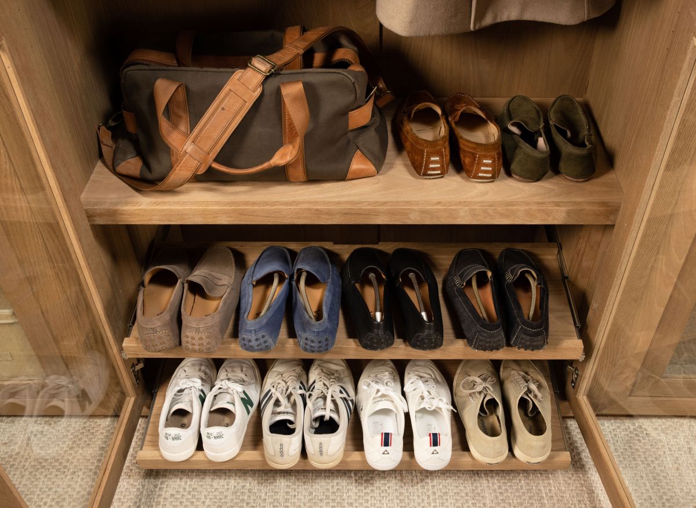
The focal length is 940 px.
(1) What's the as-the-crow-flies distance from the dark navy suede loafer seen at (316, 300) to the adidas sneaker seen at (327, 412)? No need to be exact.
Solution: approx. 25 centimetres
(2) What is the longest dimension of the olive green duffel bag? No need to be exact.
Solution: approx. 59 centimetres
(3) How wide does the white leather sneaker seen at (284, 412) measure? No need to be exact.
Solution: approx. 10 centimetres
